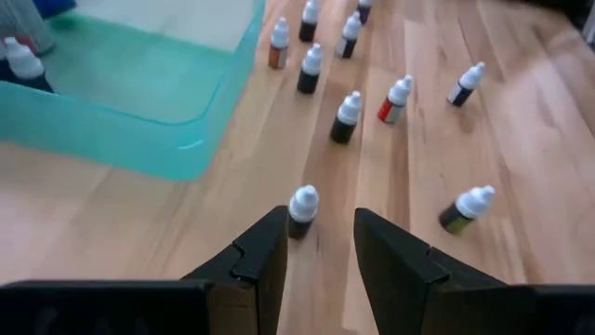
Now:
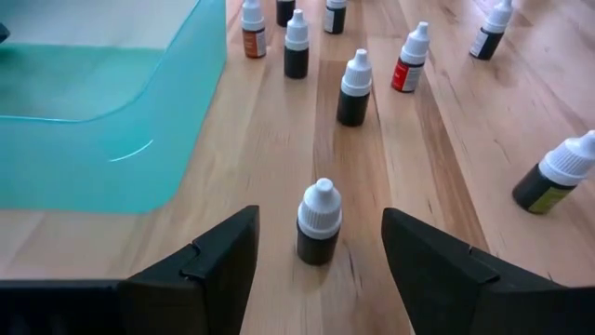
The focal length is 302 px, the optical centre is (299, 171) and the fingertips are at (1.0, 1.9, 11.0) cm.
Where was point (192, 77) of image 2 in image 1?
[231, 88]
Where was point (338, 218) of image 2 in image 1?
[315, 211]
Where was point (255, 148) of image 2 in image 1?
[265, 146]
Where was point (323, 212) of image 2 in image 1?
[306, 206]
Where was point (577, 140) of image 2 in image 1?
[479, 190]
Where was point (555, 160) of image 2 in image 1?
[464, 200]
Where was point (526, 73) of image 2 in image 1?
[484, 125]
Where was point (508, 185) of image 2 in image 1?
[437, 210]
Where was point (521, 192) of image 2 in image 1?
[443, 216]
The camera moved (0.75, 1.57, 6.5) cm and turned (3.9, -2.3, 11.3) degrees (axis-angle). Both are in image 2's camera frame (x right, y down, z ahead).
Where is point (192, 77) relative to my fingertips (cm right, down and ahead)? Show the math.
Match in image 1: (231, 88)
Lens distortion: small
Corrected for the turn = (231, 88) rotated by (-3.9, 2.3, -11.3) degrees = (232, 124)
Parallax in y = 124 - 77 = 47 px
Pixels from centre = 124 - 171 = -47 px
Depth = (focal length * move down - pixels from centre * move ahead) / parallax = (302 * 1.57 - (-47) * 6.5) / 47 = (474.14 - (-305.5)) / 47 = 779.64 / 47 = 16.6 cm
Right of the camera = (x - centre x) * depth / focal length = (192 - 299) * 16.6 / 302 = -5.9 cm
Down from the camera = (y - centre y) * depth / focal length = (77 - 171) * 16.6 / 302 = -5.2 cm
From the fingertips = (right, down, depth) - fingertips = (-5.9, -5.2, 16.6) - (1.0, 1.9, 11.0) = (-6.9, -7.1, 5.6) cm
Between the fingers? no
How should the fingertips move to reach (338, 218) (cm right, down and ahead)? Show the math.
Match in image 1: (315, 211)
Lens distortion: small
Corrected for the turn = (315, 211) rotated by (-3.9, 2.3, -11.3) degrees = (337, 227)
Parallax in y = 227 - 218 = 9 px, too small to triangulate
Estimated depth ~ 12.1 cm
Right of the camera = (x - centre x) * depth / focal length = (338 - 299) * 12.1 / 302 = 1.6 cm
Down from the camera = (y - centre y) * depth / focal length = (218 - 171) * 12.1 / 302 = 1.9 cm
From the fingertips = (right, down, depth) - fingertips = (1.6, 1.9, 12.1) - (1.0, 1.9, 11.0) = (0.6, 0.0, 1.1) cm
Between the fingers? maybe
